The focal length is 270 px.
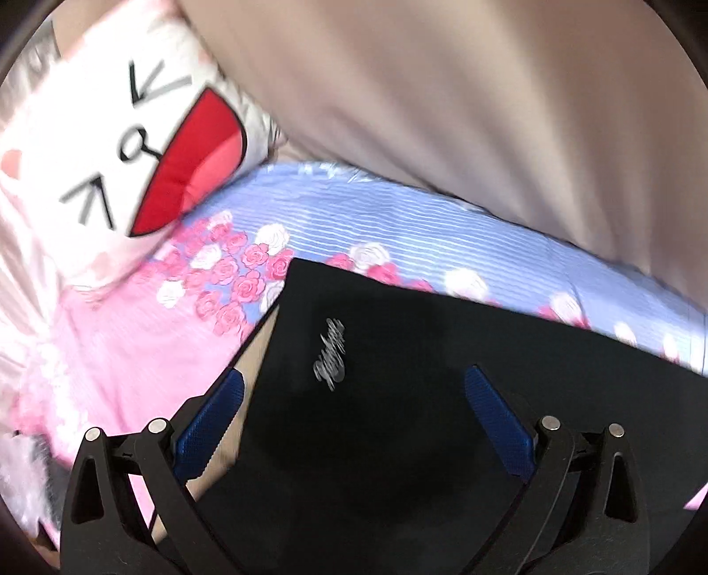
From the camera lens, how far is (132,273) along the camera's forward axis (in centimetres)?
25.8

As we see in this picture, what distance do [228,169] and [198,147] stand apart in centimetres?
5.6

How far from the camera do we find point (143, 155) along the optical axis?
0.629 feet

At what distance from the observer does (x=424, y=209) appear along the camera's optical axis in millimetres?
262

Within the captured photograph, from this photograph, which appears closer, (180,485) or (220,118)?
(180,485)

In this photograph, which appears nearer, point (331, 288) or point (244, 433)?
point (244, 433)

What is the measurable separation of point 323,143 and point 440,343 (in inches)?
9.37

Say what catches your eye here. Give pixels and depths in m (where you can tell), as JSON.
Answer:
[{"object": "white cartoon-face pillow", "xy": [110, 155]}, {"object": "small silver logo", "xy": [329, 356], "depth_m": 0.177}]

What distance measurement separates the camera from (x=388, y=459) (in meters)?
0.14

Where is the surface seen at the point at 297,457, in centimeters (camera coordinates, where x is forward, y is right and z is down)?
(14.3, -3.4, 10.4)

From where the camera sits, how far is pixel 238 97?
242 mm

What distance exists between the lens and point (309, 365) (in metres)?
0.17

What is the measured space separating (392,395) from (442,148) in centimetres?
19.7

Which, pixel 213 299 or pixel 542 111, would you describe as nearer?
pixel 542 111

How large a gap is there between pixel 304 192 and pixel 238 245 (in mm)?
96

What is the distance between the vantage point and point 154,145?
19.5 centimetres

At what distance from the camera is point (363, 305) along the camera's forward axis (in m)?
0.20

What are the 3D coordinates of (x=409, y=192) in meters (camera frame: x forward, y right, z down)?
(0.276, 0.061, -0.103)
